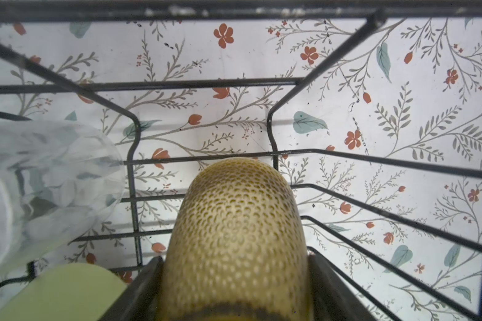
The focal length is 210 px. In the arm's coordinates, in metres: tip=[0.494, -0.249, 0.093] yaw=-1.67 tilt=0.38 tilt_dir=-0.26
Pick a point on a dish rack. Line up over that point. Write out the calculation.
Dish rack: at (376, 10)
Where the gripper would land: (236, 269)
Offset right in the image ≈ 0.038 m
Offset up in the image ≈ 0.090 m
Image right, in the arm's axes = (cos(yaw), sin(yaw)) = (cos(-1.67), sin(-1.67)) = (-0.099, -0.995)
Image up, in the arm's axes = (-sin(yaw), cos(yaw)) = (0.995, -0.099)
Move = offset right × image right + offset up × image up = 0.038 × (-0.099, -0.995) + 0.090 × (0.995, -0.099) = (0.086, -0.047) m
Goal = tip + move = (0.494, -0.249) + (0.086, -0.047) = (0.580, -0.296) m
Length of the move = √(0.086² + (-0.047)²) = 0.098 m
Already lined up (within 0.02 m)? 0.098 ≥ 0.02, so no
